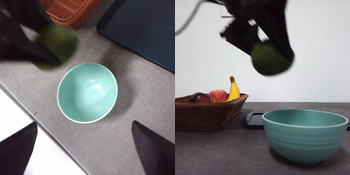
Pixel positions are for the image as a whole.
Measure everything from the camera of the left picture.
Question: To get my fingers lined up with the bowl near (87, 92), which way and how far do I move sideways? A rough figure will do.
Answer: Right: 6mm

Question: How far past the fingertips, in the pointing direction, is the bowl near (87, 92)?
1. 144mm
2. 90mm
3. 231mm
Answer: 3

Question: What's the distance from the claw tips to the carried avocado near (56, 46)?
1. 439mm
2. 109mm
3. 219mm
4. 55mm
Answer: 2

